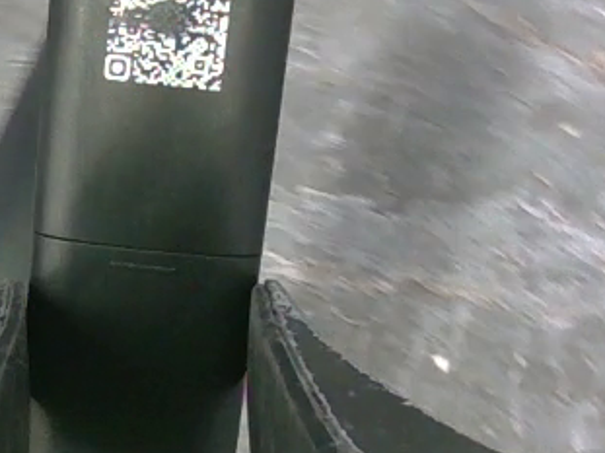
> Checking: how far is point column 434, row 222 from my camera right now? In mm, please.
About 247mm
> Please tell me the depth of point column 543, row 426 as seen from the camera. In mm, please.
About 235mm
> What distance is point column 569, row 104 from the camera at? In mm, please.
About 254mm
> I want to know how far point column 403, row 325 is from the camera. In mm, please.
About 241mm
> What is the depth value of point column 572, row 20? In mm, please.
About 260mm
> Point column 107, row 382: less than 79mm from camera?
Nope
> i need the depth for point column 199, row 302
In mm, please.
About 138mm
